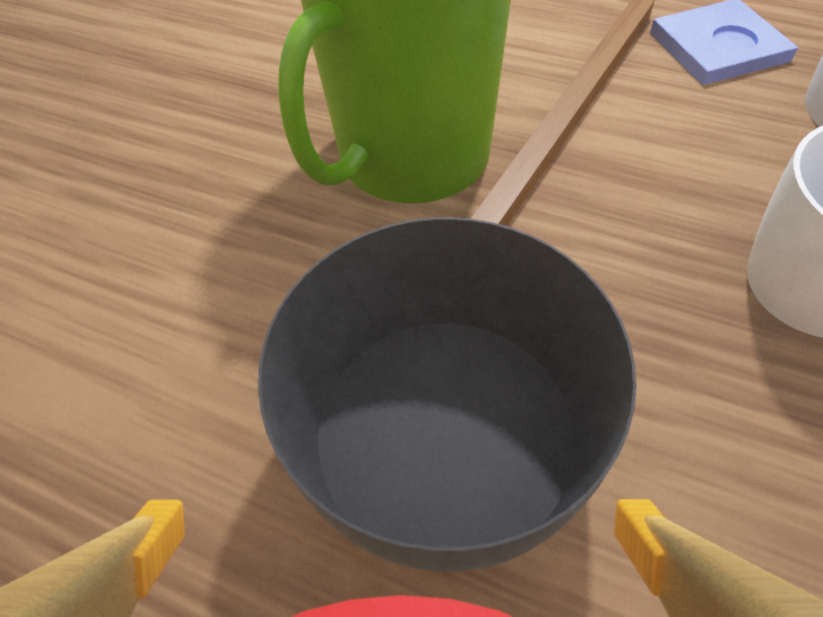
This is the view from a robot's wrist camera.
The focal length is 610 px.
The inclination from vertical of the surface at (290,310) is 0 deg.
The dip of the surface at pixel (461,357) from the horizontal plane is 0 deg.
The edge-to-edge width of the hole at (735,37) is 1.1 in.
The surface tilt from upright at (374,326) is 16 deg.
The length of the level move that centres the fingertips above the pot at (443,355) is 2.4 in.
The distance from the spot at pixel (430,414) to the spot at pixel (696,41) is 11.8 in.
